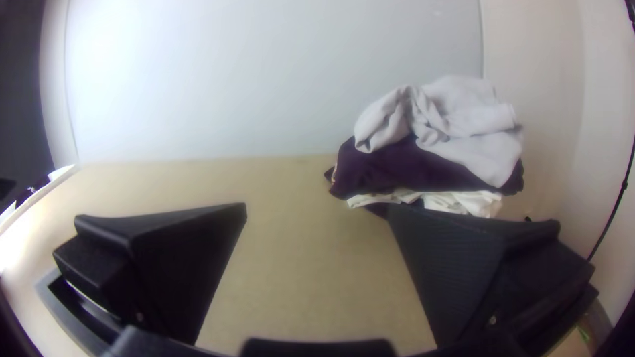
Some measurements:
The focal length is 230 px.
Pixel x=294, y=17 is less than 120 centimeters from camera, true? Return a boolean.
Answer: True
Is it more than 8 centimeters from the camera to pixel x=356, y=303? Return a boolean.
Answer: True
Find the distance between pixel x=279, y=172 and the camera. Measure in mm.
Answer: It's 489 millimeters away.
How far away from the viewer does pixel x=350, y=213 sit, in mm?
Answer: Maybe 347 millimeters.
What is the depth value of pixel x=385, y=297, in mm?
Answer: It's roughly 206 millimeters from the lens.
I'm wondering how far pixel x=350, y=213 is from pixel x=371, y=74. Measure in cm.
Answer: I get 42.5 centimeters.
